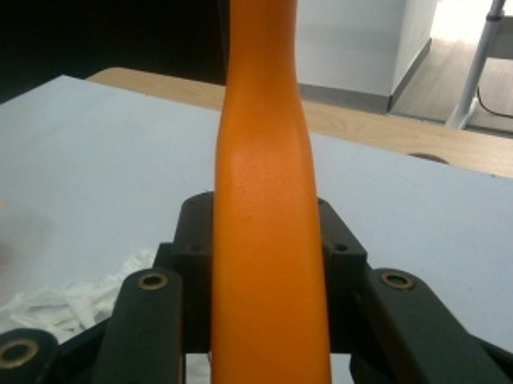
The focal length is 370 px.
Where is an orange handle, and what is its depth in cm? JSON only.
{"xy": [271, 339], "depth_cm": 6.6}
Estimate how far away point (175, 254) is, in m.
0.078
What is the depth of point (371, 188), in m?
0.305
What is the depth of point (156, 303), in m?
0.066
